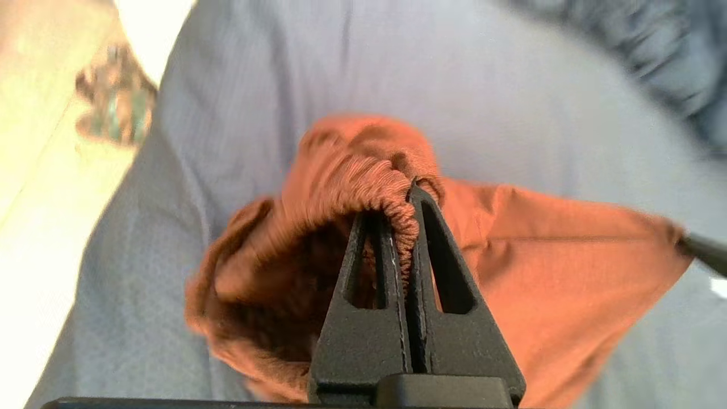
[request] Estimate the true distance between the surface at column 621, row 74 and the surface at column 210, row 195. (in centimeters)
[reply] 101.0
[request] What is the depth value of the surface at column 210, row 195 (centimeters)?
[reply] 35.4
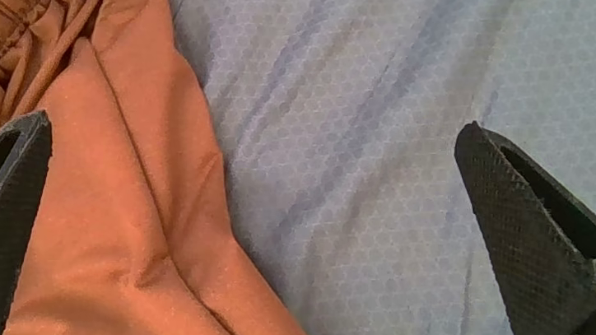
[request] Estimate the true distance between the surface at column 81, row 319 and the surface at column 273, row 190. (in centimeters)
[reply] 12.2
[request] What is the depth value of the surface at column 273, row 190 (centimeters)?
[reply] 28.2
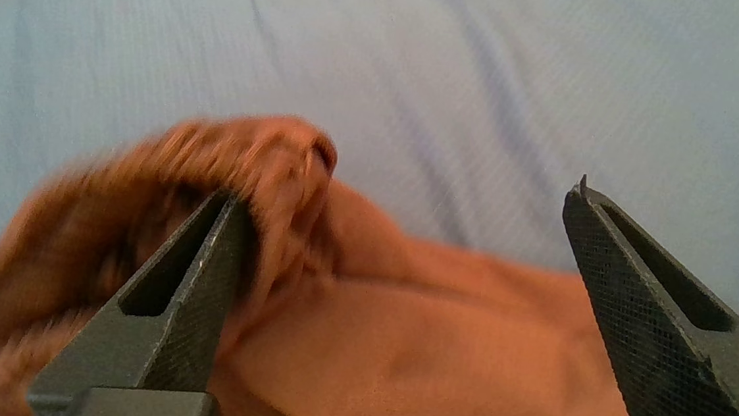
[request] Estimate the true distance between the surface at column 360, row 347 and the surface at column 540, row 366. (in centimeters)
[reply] 9.8
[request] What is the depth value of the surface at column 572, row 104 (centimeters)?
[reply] 35.6
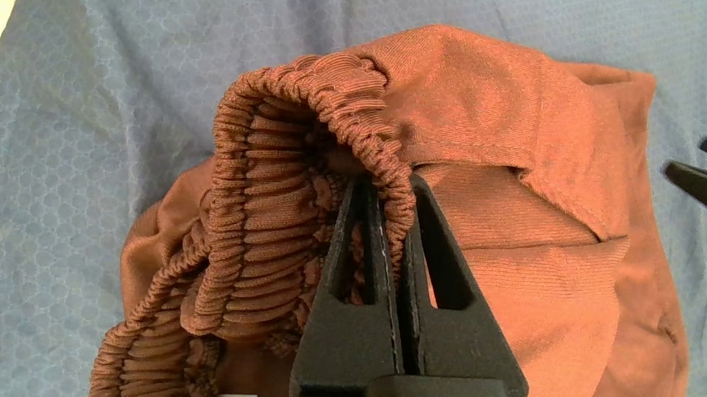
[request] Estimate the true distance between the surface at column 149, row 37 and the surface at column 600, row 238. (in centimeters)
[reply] 26.8
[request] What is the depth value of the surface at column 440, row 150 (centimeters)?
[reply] 17.2
